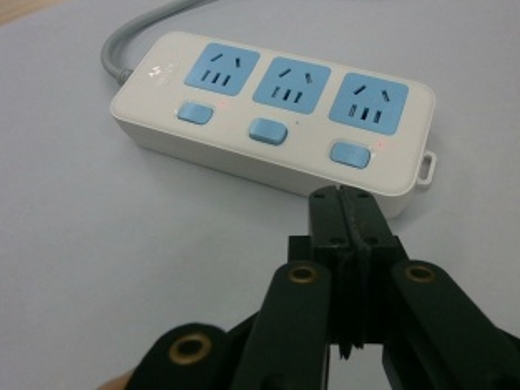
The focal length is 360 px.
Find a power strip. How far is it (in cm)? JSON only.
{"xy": [278, 108], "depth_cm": 18.5}
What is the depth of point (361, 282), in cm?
8.0
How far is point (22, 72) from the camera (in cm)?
25.2
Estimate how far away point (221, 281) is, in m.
0.177
